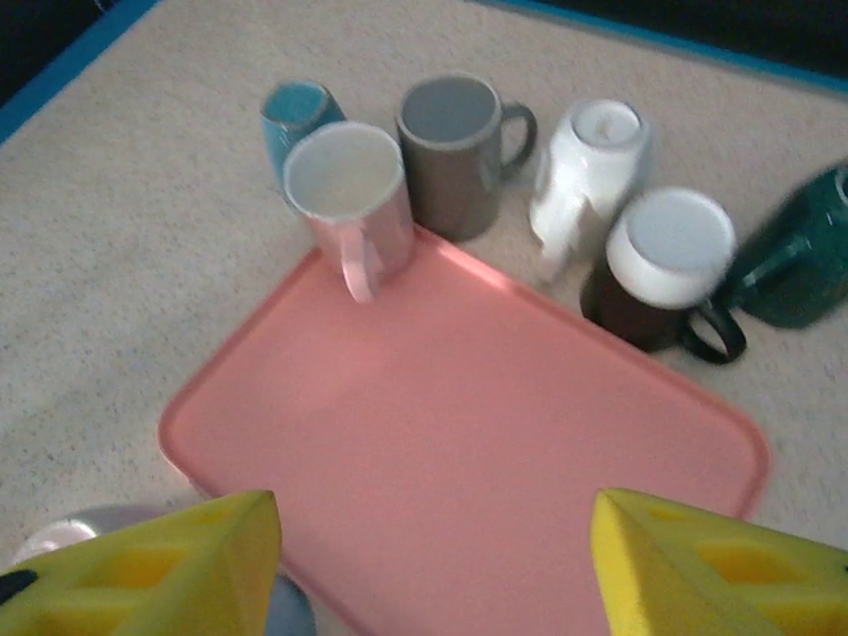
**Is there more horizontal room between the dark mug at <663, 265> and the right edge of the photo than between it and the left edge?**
no

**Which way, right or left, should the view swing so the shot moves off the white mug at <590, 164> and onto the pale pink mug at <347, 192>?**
left

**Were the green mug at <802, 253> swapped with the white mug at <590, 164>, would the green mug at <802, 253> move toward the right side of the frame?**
no

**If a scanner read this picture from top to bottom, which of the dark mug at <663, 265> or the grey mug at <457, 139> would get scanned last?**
the dark mug

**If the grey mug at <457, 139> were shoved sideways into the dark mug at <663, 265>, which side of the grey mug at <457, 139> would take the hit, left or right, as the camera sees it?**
right

